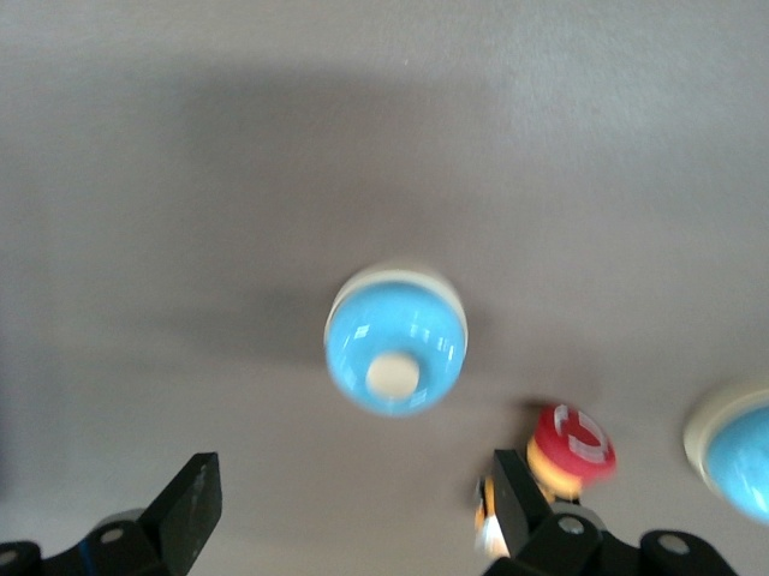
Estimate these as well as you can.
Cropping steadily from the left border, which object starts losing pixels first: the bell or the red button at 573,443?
the bell
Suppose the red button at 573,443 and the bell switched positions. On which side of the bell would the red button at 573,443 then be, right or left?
left
